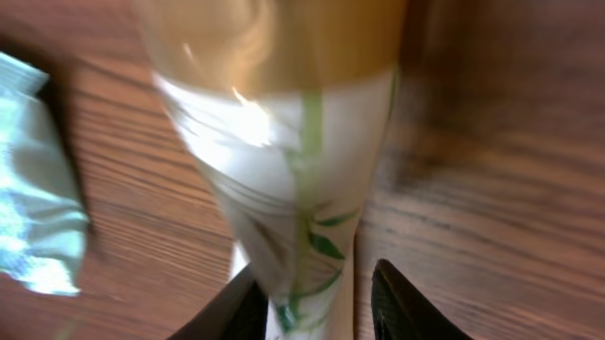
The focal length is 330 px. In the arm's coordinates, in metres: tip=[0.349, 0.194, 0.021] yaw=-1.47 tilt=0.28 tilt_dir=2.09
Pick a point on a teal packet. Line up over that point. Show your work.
Teal packet: pixel (43, 216)
Where the gripper would land: (340, 211)
Error right in the image ≈ -0.129 m
Error up in the image ≈ -0.017 m
Image right, in the arm's axes = (cos(yaw), sin(yaw)) = (cos(-1.47), sin(-1.47)) = (0.101, -0.995)
Image up, in the arm's axes = (-sin(yaw), cos(yaw)) = (0.995, 0.101)
Move = error right × image right + error up × image up = -0.129 × (0.101, -0.995) + (-0.017) × (0.995, 0.101) = (-0.030, 0.127) m
New position = tip + move = (0.349, 0.194) + (-0.030, 0.127) = (0.319, 0.321) m
Distance to move = √((-0.030)² + 0.127²) = 0.130 m
Already lined up (within 0.02 m)? 0.130 ≥ 0.02, so no
